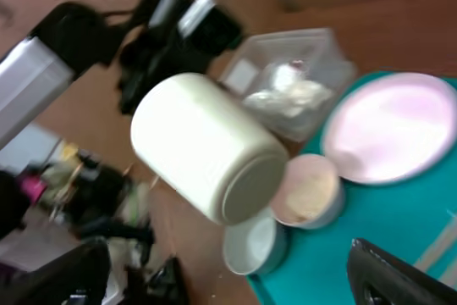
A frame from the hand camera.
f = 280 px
The side-to-side move that centers the gripper on the plate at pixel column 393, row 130 is 24.3 centimetres right.
To be in line with the bowl at pixel column 256, row 238, the fingertips should slide 4.8 centimetres right.
Looking down the gripper's axis, the fingertips are behind the plate by 31.0 centimetres.
The remaining forward travel before the fingers are even with the bowl at pixel column 256, row 238 is 31.0 centimetres.
